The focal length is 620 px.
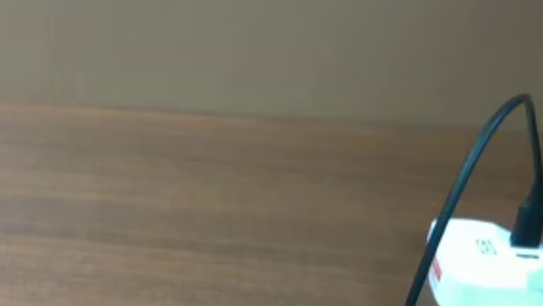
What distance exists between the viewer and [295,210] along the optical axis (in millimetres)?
488

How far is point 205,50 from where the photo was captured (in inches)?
24.11

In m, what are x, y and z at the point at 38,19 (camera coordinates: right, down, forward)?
(-0.234, -0.133, 0.595)

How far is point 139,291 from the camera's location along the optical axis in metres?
0.385

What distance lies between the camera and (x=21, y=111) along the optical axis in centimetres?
61.5

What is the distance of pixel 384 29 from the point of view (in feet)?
1.988

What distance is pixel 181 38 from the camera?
607mm

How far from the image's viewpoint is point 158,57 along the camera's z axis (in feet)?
2.021

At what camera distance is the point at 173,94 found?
634 mm

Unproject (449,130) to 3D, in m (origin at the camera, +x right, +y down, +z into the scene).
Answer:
(0.178, -0.024, 0.645)

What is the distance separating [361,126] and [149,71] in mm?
224

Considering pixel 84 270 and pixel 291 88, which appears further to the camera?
pixel 291 88

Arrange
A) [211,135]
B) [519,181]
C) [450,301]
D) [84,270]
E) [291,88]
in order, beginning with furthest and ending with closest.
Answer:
[291,88] → [211,135] → [519,181] → [84,270] → [450,301]

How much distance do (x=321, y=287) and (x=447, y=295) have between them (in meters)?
0.083

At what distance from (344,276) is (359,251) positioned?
0.032m

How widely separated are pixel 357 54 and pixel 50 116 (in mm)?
316

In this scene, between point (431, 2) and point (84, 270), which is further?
point (431, 2)

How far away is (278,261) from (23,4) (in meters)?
0.371

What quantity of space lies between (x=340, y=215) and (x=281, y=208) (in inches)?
1.79

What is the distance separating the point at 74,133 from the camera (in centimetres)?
57.8

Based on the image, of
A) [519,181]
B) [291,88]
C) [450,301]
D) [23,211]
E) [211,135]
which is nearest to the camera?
[450,301]

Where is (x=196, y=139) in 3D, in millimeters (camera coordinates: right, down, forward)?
(-72, -13, 583)

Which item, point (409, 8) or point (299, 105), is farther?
point (299, 105)
